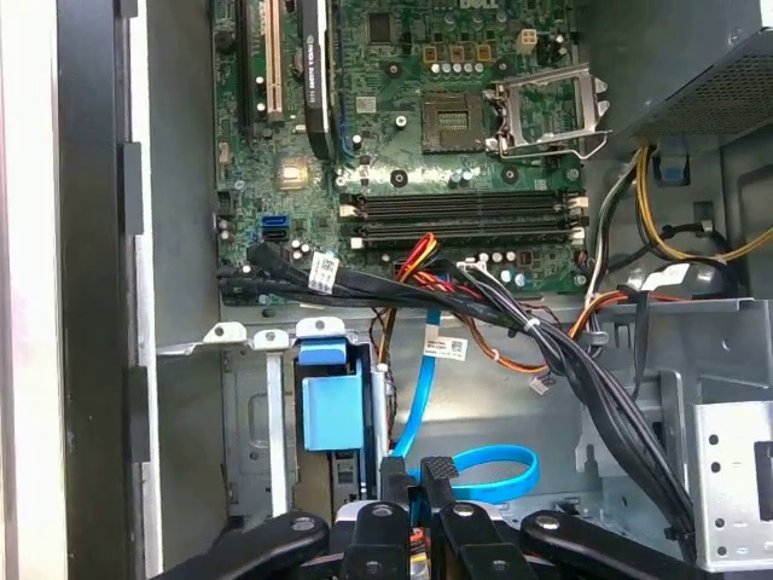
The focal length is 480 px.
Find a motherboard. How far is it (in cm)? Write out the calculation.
Location: (379, 123)
Endpoints: (216, 148), (573, 148)
Apparent size = 573 − 216 = 357 px
Real size ≈ 23.3 cm
Depth = focal length × real size / apparent size = 480 × 23.3 / 357 = 31.3 cm
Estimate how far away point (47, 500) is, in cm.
31.8
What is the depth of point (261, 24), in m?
0.32
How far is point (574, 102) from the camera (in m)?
0.32
